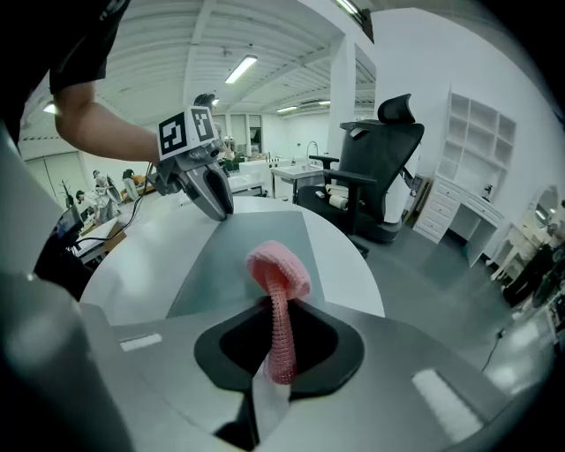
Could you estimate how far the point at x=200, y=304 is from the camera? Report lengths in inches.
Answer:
Maybe 4.3 inches.
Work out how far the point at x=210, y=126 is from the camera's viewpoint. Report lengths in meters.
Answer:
Its depth is about 0.183 meters.
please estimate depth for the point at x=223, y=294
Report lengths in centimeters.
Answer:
12.0 centimeters from the camera.
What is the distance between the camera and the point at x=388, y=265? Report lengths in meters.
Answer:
Estimated at 0.973 meters.
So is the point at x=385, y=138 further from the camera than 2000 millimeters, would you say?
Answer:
No
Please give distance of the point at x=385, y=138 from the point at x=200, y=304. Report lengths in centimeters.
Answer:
Best guess: 120.8 centimeters.
